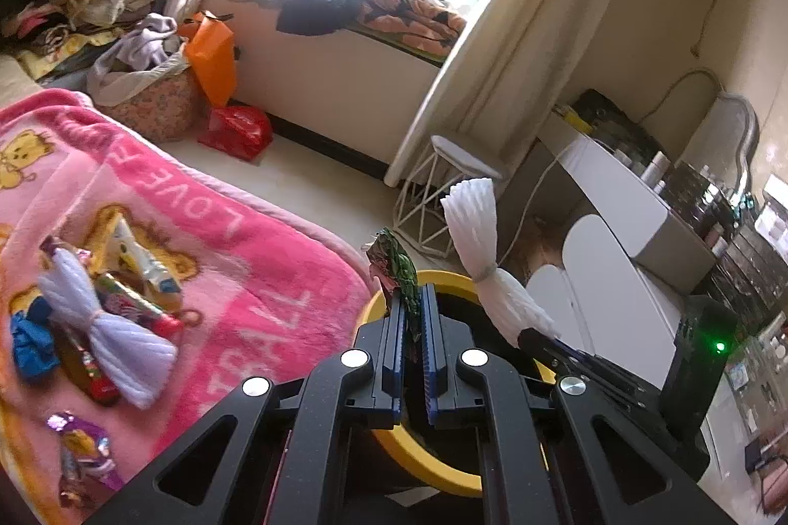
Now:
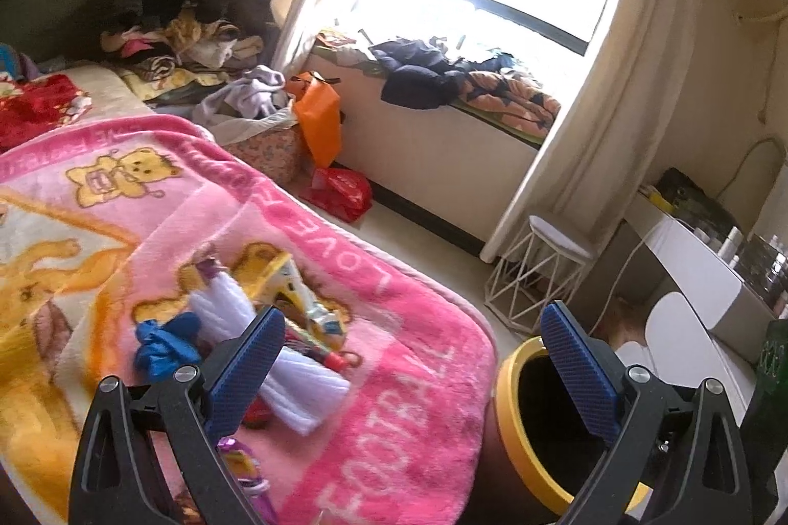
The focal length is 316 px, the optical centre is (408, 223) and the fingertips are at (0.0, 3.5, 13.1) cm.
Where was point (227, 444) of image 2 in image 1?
[59, 426]
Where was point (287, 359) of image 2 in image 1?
[119, 329]
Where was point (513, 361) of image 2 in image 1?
[371, 305]
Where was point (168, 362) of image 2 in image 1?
[29, 351]
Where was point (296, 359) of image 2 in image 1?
[126, 328]
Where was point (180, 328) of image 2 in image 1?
[36, 314]
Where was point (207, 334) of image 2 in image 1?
[56, 315]
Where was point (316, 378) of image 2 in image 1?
[144, 346]
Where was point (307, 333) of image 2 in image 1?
[141, 297]
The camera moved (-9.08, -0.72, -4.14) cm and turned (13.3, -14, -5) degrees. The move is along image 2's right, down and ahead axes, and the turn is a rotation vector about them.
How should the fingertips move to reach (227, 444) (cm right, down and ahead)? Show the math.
Match in image 1: (59, 426)
Lens distortion: too large to triangulate
Depth by eye ≈ 12.0 cm
Right of the camera ≈ -10.0 cm
Down from the camera ≈ 12.2 cm
Offset = (right, down, depth) - fingertips = (-10.0, 12.2, 12.0) - (0.0, 3.5, 13.1) = (-10.0, 8.7, -1.1) cm
Would the fingertips close on that exact spot? no
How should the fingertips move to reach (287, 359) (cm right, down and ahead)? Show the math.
Match in image 1: (119, 329)
Lens distortion: too large to triangulate
Depth by eye ≈ 22.2 cm
Right of the camera ≈ -9.7 cm
Down from the camera ≈ 10.8 cm
Offset = (right, down, depth) - fingertips = (-9.7, 10.8, 22.2) - (0.0, 3.5, 13.1) = (-9.7, 7.3, 9.1) cm
Would the fingertips close on that exact spot? no
